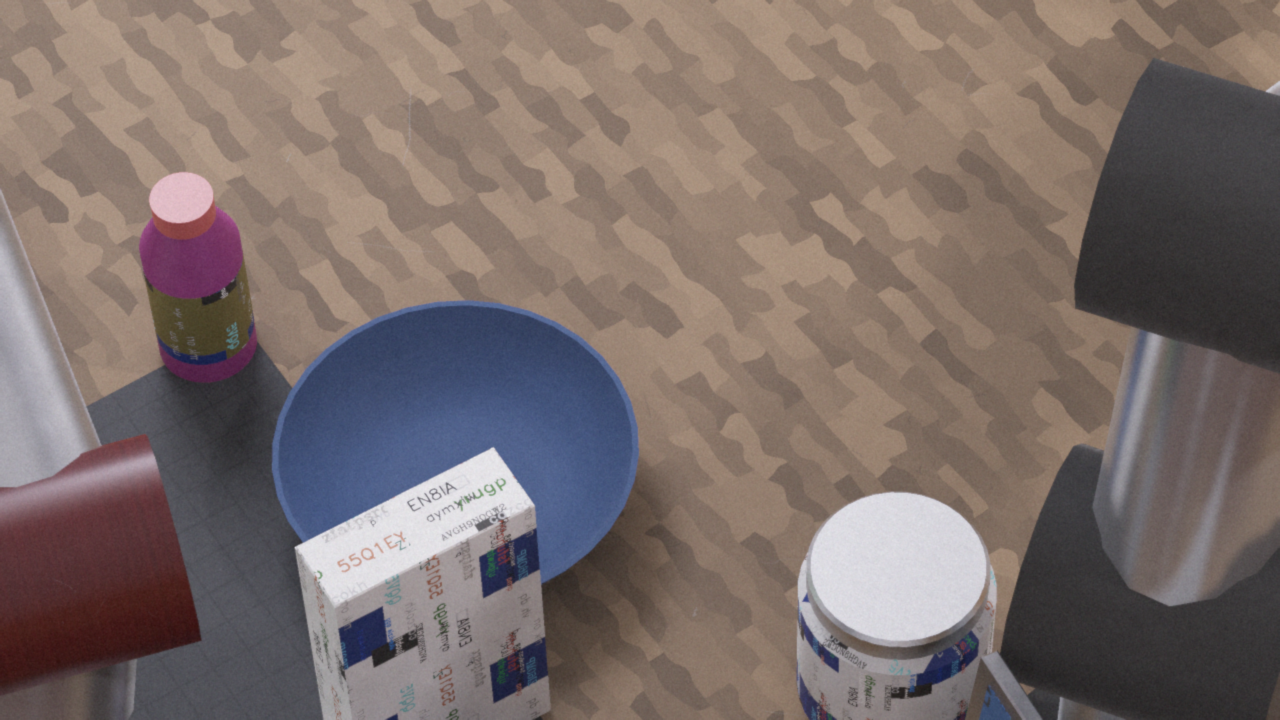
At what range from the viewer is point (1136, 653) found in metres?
1.687

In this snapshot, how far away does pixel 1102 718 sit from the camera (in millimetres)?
1751

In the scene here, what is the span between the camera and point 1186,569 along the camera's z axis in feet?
5.469

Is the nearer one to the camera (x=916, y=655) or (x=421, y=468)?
(x=916, y=655)

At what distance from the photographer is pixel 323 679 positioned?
1.847 meters

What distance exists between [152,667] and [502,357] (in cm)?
22.9

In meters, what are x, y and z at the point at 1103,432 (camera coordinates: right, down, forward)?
(0.224, 0.035, 2.006)

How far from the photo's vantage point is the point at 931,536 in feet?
6.071

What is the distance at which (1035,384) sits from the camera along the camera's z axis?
6.638ft

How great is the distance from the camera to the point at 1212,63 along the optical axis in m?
2.138

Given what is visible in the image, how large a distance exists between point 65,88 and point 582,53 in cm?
26.8

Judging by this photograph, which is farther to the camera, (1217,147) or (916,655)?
(916,655)

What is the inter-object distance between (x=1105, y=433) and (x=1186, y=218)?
45.2cm

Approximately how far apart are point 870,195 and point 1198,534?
476 mm

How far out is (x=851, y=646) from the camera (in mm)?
1831

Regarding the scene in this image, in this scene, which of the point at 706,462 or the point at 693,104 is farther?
the point at 693,104

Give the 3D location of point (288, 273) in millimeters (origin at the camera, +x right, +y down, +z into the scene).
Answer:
(-176, -43, 2073)
